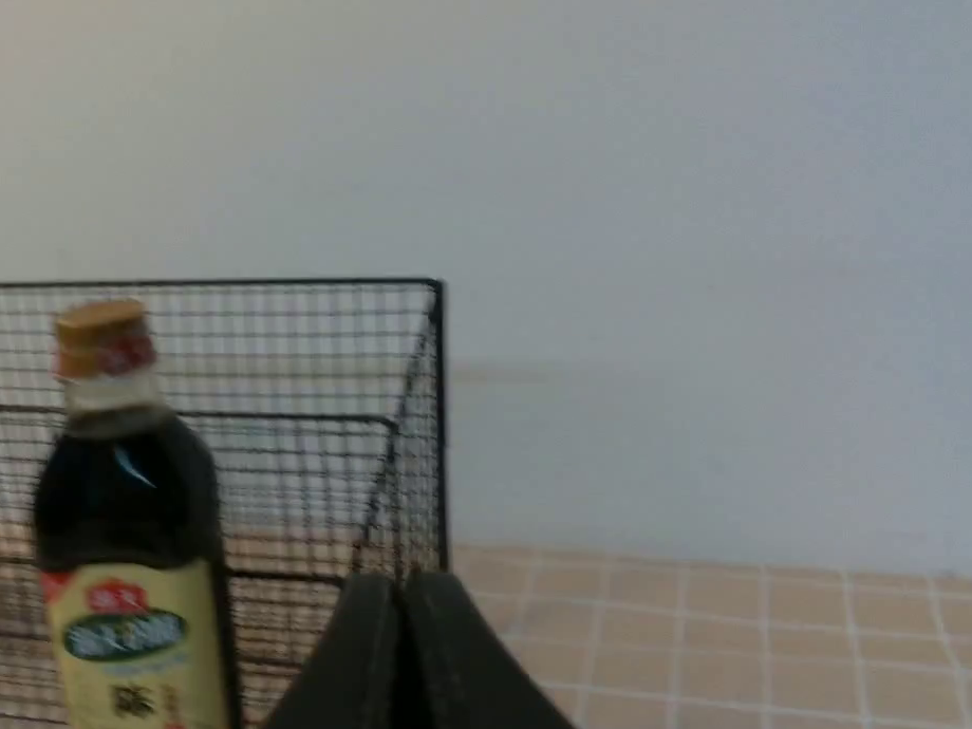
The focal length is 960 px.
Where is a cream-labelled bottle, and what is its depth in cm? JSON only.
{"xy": [130, 547], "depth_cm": 35.6}
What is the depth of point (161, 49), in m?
0.63
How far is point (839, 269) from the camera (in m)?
0.55
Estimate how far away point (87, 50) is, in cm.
64.4
